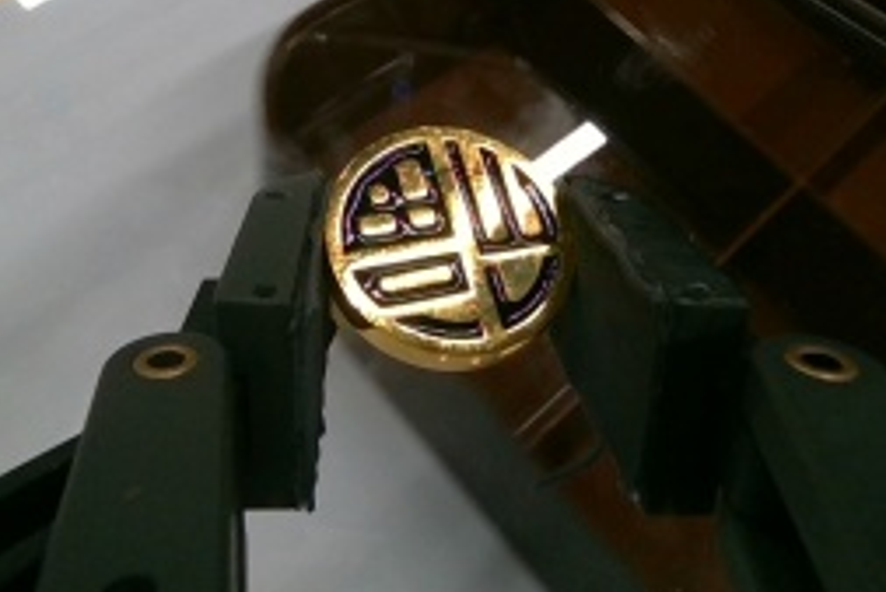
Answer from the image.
**Checking: how far is the dark raised emblem located at (443, 236) from my camera right now? Measure in centimetres. No need to be exact.**
10 centimeters

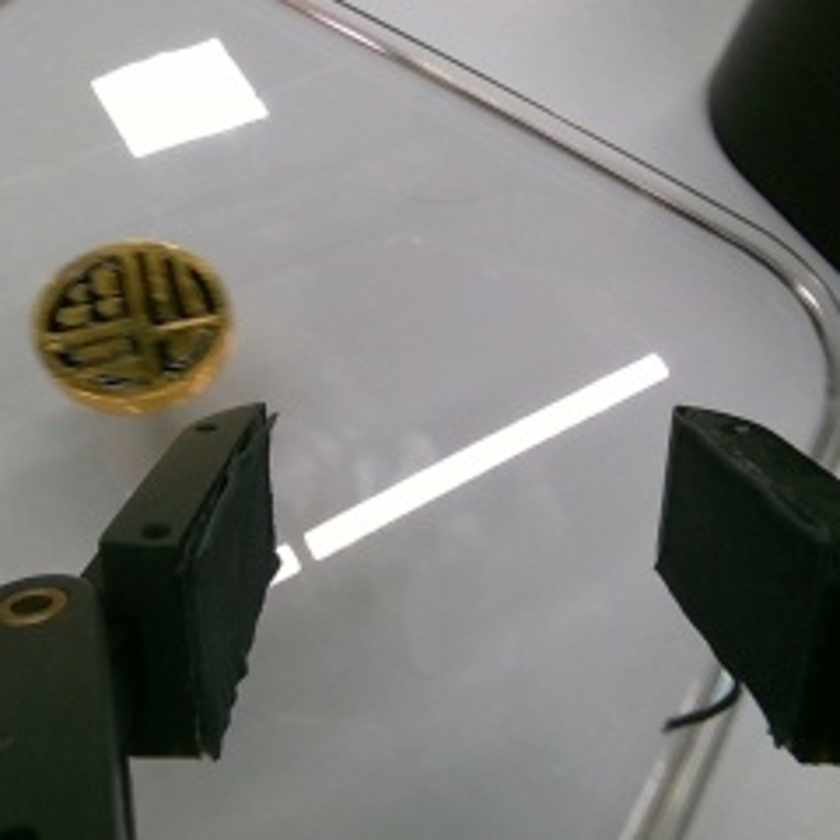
**Checking: how far is the round gold knob located at (134, 327) from my camera right now? Measure in centimetres. No need to be exact.**
14 centimeters

